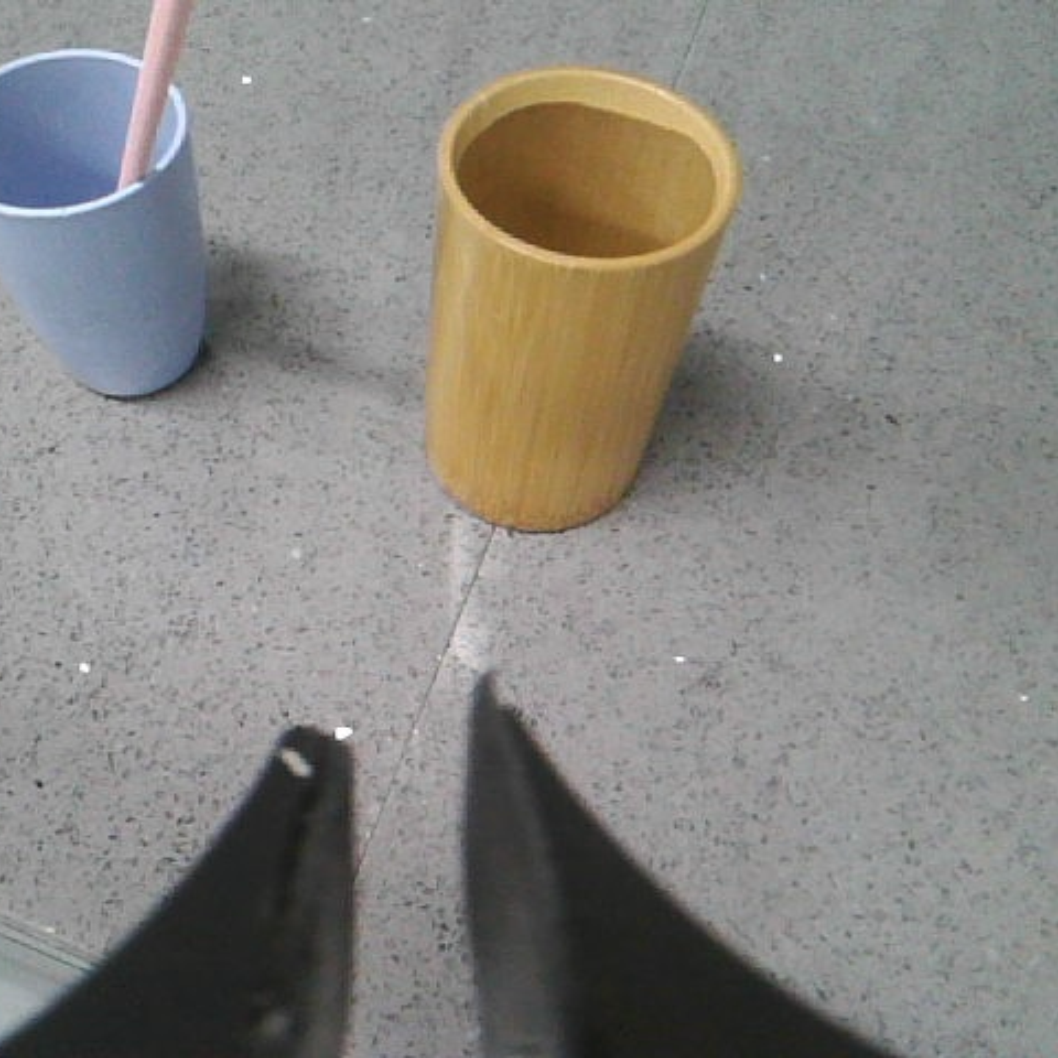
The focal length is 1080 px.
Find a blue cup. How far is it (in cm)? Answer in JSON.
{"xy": [98, 263], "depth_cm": 34.2}
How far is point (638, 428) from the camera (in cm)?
35.0
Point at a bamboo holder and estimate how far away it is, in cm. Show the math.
Position in the image: (589, 181)
Edge pixels: (465, 506), (623, 76)
Size in pixels = sqrt((623 - 465)**2 + (506 - 76)**2) = 458 px
Actual size ~ 14.7 cm
Depth = focal length * actual size / size in pixels = 1080 * 14.7 / 458 = 34.7 cm
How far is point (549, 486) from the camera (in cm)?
36.0
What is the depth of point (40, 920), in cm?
31.8
